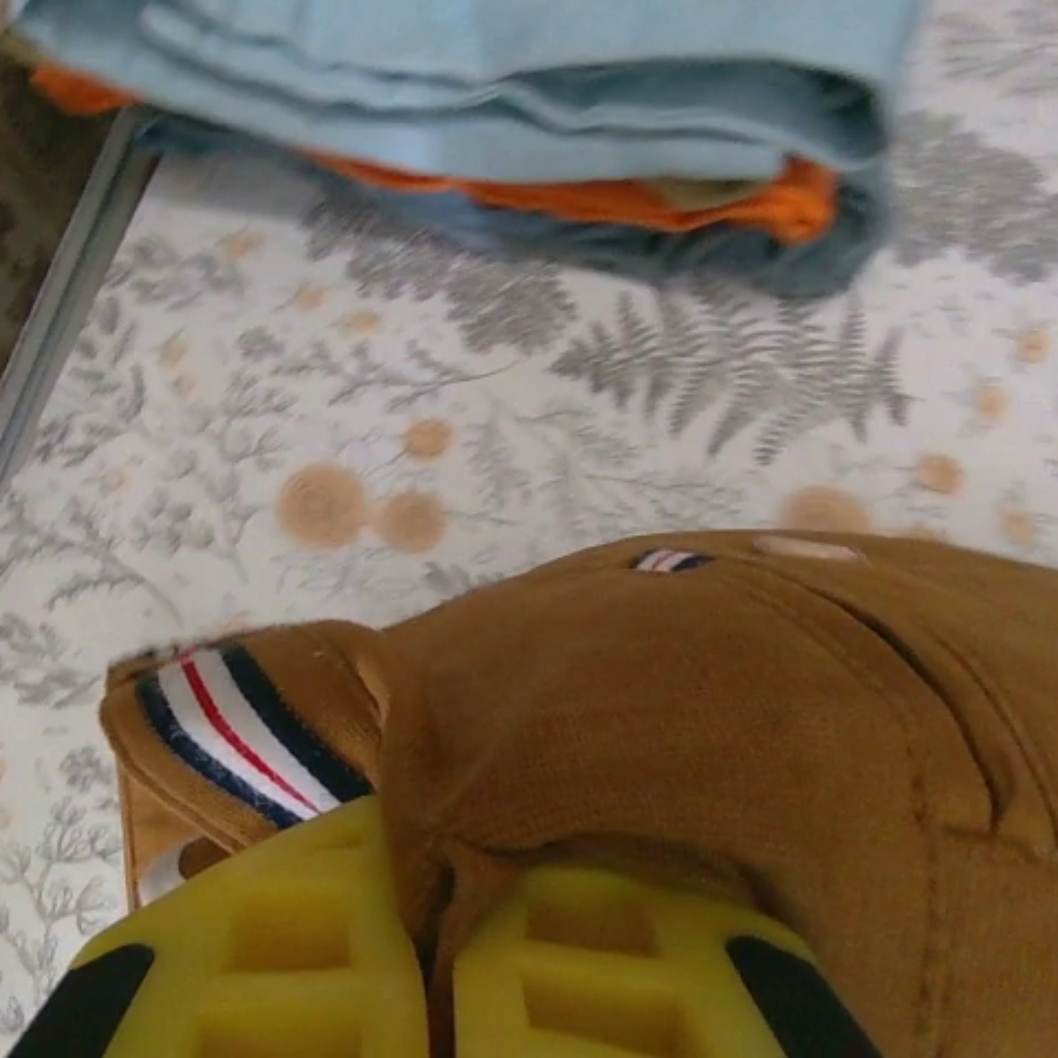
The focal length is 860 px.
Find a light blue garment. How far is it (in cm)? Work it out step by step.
Pixel: (477, 89)
Opposite edges: (131, 91), (895, 91)
Size in pixels = 895 - 131 = 764 px
Actual size ≈ 27.4 cm
Depth = focal length · actual size / size in pixels = 860 · 27.4 / 764 = 30.8 cm
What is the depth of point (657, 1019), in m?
0.060
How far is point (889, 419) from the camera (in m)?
0.375
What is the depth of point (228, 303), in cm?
41.0
